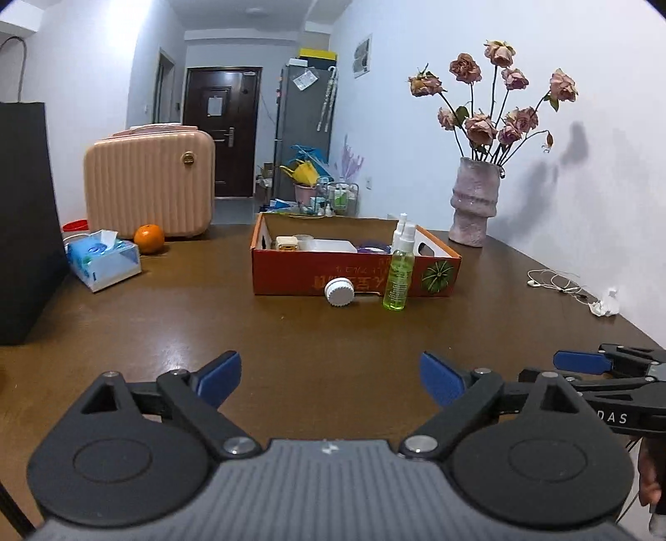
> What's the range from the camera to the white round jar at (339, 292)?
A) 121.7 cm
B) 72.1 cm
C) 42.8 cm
C
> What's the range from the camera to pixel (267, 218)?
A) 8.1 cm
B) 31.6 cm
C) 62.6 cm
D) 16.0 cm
C
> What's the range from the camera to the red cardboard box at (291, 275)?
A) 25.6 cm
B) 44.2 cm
B
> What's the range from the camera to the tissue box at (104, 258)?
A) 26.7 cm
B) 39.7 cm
B
